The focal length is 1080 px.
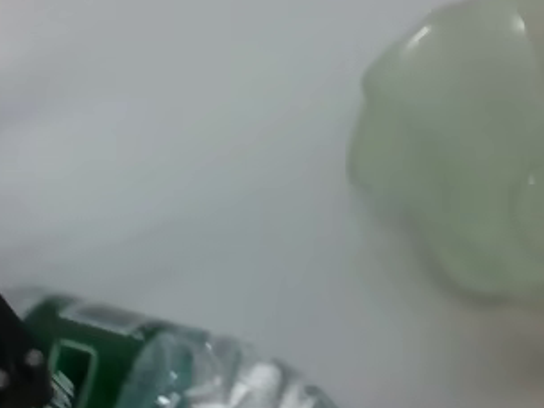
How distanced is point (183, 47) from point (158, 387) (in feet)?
1.03

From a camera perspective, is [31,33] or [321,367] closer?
[321,367]

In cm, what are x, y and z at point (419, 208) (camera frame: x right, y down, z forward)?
(5.8, 0.2, 42.8)

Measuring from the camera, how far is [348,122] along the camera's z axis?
547mm

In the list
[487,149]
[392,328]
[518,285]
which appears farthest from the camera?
[487,149]

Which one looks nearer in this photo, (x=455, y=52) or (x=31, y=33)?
(x=455, y=52)

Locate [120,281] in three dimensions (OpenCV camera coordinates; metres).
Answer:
(-0.068, 0.035, 0.488)

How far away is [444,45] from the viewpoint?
0.49 meters

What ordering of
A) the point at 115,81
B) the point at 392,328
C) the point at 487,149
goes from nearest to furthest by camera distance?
the point at 392,328, the point at 487,149, the point at 115,81

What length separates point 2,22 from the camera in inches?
27.73

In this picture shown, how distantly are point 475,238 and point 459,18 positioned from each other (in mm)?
108

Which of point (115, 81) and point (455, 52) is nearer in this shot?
point (455, 52)

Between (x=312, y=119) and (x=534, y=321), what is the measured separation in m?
0.18

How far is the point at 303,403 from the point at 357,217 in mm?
151

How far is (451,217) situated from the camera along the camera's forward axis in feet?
1.53

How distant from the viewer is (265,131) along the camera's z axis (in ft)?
1.82

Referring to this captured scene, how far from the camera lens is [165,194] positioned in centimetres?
53.2

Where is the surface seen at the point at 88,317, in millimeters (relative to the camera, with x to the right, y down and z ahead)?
(-66, 41, 388)

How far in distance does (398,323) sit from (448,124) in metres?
0.10

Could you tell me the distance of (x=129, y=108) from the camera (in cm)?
59.8

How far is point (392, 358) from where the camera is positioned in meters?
0.42

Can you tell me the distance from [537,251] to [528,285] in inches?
3.13

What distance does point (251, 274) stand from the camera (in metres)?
0.48
